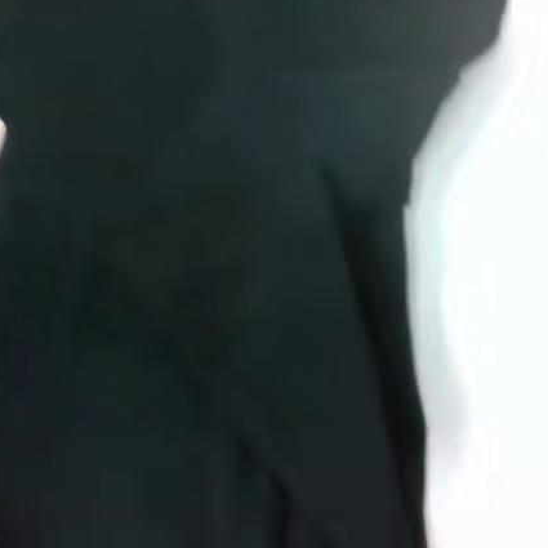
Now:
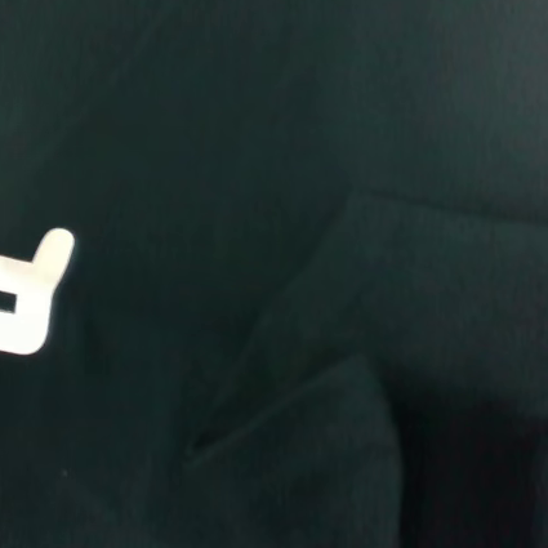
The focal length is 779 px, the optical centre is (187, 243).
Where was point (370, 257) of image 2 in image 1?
[235, 106]
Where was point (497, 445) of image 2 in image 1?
[329, 238]
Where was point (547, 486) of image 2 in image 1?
[365, 263]
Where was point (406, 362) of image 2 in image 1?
[262, 185]
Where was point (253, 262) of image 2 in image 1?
[145, 123]
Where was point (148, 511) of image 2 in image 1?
[71, 324]
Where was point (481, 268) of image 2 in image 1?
[319, 103]
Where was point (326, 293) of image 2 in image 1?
[202, 139]
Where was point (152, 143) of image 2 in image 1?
[61, 35]
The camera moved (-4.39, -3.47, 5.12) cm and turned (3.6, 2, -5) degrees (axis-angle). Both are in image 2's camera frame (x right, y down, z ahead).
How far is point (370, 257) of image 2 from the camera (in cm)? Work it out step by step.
Match in image 1: (235, 106)
Lens distortion: small
With the camera's turn undone = (235, 106) rotated by (-3.6, -2, 5) degrees = (217, 160)
Parallax in x = 217 − 370 = -153 px
Pixels from centre = 217 − 187 = 30 px
Depth = (focal length × move right − pixels from centre × move ahead) ÷ parallax = (779 × (-4.39) − 30 × 5.12) ÷ (-153) = (-3419.81 − 153.6) ÷ (-153) = -3573.41 ÷ (-153) = 23.4 cm
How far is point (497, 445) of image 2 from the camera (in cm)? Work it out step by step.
Match in image 1: (329, 238)
Lens distortion: small
With the camera's turn undone = (329, 238) rotated by (-3.6, -2, 5) degrees = (299, 298)
Parallax in x = 299 − 497 = -198 px
Pixels from centre = 299 − 187 = 112 px
Depth = (focal length × move right − pixels from centre × move ahead) ÷ parallax = (779 × (-4.39) − 112 × 5.12) ÷ (-198) = (-3419.81 − 573.44) ÷ (-198) = -3993.25 ÷ (-198) = 20.2 cm
